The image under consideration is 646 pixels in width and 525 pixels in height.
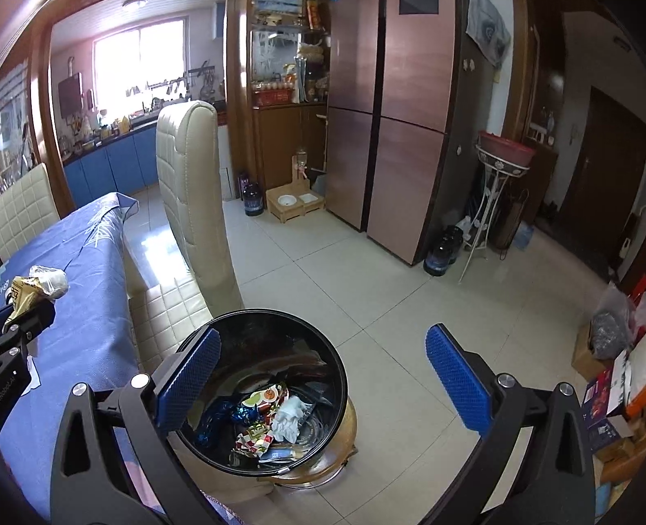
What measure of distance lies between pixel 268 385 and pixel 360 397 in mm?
558

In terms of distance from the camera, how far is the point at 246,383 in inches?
16.71

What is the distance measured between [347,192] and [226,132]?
1130 mm

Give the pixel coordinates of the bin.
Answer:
(283,312)

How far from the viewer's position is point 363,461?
0.668 m

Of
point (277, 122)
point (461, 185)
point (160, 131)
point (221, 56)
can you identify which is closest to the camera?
point (160, 131)

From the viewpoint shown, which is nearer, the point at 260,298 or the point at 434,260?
the point at 260,298

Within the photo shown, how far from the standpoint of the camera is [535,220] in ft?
6.583

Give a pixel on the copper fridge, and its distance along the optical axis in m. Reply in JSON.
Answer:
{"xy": [404, 120], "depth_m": 1.039}

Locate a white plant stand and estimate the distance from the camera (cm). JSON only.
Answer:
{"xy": [486, 210], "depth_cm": 123.0}

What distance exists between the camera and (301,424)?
1.304 feet

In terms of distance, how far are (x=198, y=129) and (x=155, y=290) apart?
0.627 meters

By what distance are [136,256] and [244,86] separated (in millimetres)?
1485

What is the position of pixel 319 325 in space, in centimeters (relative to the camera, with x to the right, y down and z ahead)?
(-1.4, 28.8, 113.1)

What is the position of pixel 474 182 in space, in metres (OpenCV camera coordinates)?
(1.022, -0.532, 1.411)

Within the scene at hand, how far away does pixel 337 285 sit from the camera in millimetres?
1331

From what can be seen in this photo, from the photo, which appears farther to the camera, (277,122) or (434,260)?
(277,122)

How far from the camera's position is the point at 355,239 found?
1.648 metres

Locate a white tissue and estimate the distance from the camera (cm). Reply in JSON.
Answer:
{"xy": [288, 418], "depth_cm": 36.6}

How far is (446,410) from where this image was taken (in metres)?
0.796

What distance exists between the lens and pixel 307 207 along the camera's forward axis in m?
1.834
